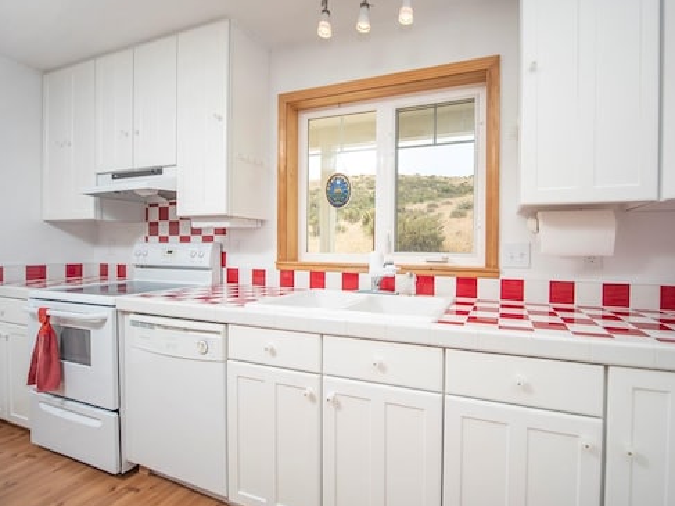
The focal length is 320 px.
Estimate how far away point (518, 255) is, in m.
1.56
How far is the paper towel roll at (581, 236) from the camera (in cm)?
128.3
